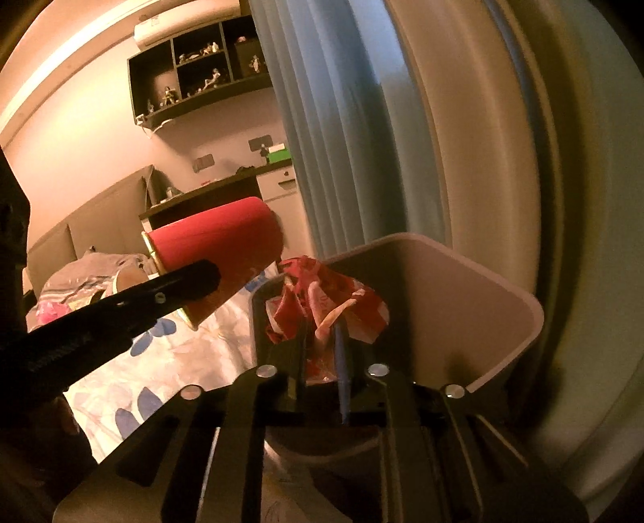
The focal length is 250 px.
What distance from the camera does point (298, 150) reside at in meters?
1.039

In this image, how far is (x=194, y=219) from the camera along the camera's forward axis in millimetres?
139

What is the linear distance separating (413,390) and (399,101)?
47.7 centimetres

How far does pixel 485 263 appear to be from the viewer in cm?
28.5

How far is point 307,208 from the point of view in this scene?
121.7 cm

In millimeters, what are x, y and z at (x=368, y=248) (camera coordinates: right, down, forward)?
(63, -19, 326)

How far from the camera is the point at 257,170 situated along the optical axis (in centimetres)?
122.2

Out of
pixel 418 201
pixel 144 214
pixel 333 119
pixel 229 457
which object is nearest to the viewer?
pixel 229 457

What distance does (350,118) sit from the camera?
0.490 m

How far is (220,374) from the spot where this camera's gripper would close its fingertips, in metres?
0.139

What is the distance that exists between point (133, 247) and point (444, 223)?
1.761m

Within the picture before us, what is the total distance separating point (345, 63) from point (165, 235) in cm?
54.8

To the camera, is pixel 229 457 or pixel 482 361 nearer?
pixel 229 457

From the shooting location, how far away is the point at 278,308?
13.1cm

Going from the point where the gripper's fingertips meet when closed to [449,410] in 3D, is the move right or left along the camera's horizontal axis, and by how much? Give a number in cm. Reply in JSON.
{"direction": "right", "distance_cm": 3.6}

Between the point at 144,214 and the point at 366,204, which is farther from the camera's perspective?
the point at 144,214

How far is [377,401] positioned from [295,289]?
0.077 metres

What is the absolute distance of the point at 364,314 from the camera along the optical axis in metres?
0.129

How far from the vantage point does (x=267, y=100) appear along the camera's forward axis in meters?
1.535

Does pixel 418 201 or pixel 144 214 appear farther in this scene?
pixel 144 214

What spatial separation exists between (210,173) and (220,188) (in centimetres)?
47.2

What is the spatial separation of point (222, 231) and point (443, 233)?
15.71 inches

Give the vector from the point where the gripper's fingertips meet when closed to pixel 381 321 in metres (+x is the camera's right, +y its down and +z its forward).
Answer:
(0.033, -0.004, 0.005)

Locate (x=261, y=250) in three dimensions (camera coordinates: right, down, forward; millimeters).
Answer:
(-38, -8, 157)

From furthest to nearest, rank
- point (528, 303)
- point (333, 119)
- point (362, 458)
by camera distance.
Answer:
point (333, 119)
point (528, 303)
point (362, 458)

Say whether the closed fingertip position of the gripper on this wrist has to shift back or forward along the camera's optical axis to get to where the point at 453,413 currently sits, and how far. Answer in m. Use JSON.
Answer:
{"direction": "back", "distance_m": 0.075}

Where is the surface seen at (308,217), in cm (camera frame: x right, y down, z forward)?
(-6.6, -24.1, 128.5)
